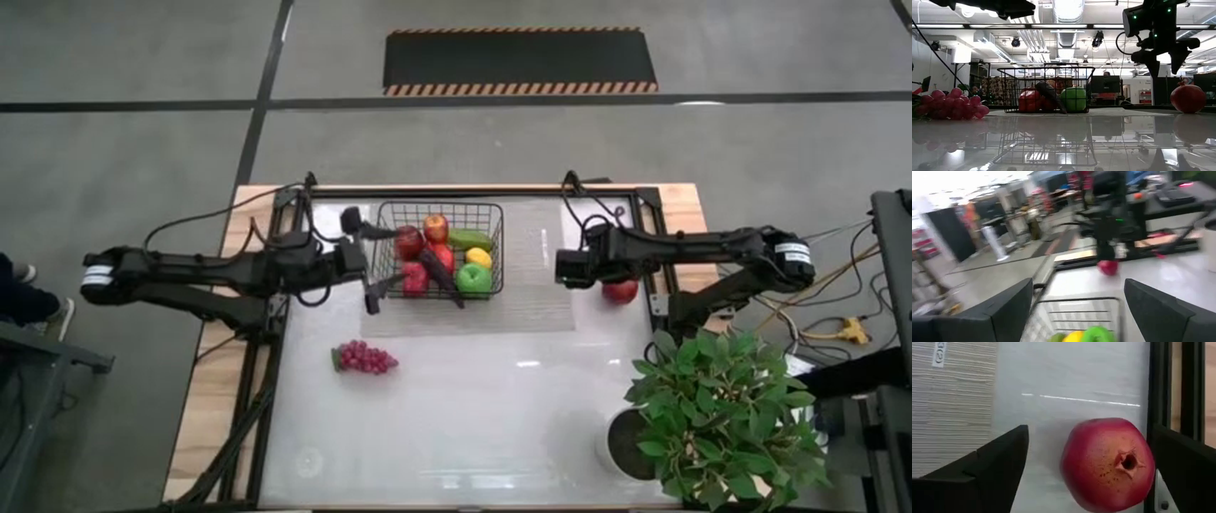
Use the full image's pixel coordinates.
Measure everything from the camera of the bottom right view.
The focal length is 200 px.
**Question:** Required end-effector translation to the fruit seen at column 1107, row 465? Round it.
**Answer:** right: 1cm, down: 4cm, forward: 3cm

**Question:** Approach-axis distance from fingertips to the black frame rail seen at column 1160, row 384, please. Round it.
**Answer:** 15cm

**Question:** For alignment with the black frame rail seen at column 1160, row 384, what lateral step should the arm take? Round it.
**Answer:** right: 10cm

